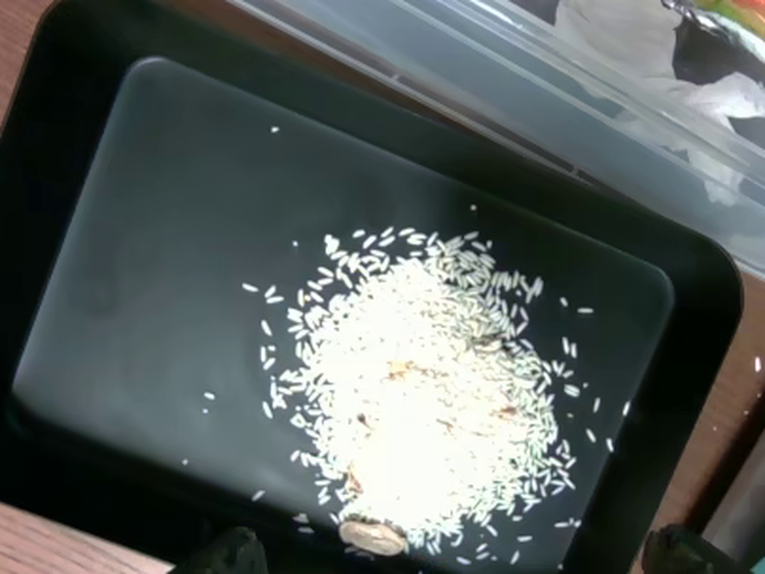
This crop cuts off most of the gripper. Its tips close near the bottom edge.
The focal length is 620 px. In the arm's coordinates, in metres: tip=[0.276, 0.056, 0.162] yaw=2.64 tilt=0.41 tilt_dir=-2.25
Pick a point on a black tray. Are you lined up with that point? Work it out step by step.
Black tray: at (61, 321)
Where the gripper would land: (420, 399)
Error right in the image ≈ -0.150 m
Error up in the image ≈ 0.033 m
Image right, in the arm's axes = (cos(yaw), sin(yaw)) = (cos(2.64), sin(2.64)) = (-0.877, 0.481)
Image up, in the arm's axes = (-sin(yaw), cos(yaw)) = (-0.481, -0.877)
Move = error right · image right + error up · image up = -0.150 · (-0.877, 0.481) + 0.033 · (-0.481, -0.877) = (0.116, -0.101) m
New position = tip + move = (0.276, 0.056) + (0.116, -0.101) = (0.392, -0.045) m
Distance to move = √(0.116² + (-0.101)²) = 0.154 m
Lined up (within 0.02 m)? 0.154 ≥ 0.02, so no
